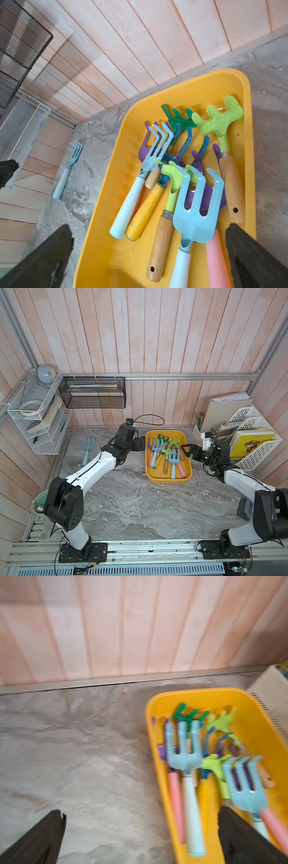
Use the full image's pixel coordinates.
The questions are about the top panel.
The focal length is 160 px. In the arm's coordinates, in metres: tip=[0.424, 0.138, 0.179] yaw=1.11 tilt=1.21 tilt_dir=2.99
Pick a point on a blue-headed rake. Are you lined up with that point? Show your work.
Blue-headed rake: at (195, 219)
Spot straight below the gripper: (236, 253)
Gap right in the picture ~ -0.032 m
Gap up in the picture ~ 0.035 m
Picture right, in the arm's axes = (cos(yaw), sin(yaw)) = (cos(1.11), sin(1.11)) = (0.445, 0.896)
Picture up, in the arm's axes = (-sin(yaw), cos(yaw)) = (-0.896, 0.445)
Move = gap right * picture right + gap up * picture up = -0.032 * (0.445, 0.896) + 0.035 * (-0.896, 0.445) = (-0.046, -0.013) m
New position = tip + move = (0.424, 0.138) + (-0.046, -0.013) = (0.378, 0.125) m
Distance to move = sqrt((-0.046)**2 + (-0.013)**2) = 0.048 m
Lined up (within 0.02 m)? 0.048 >= 0.02, so no
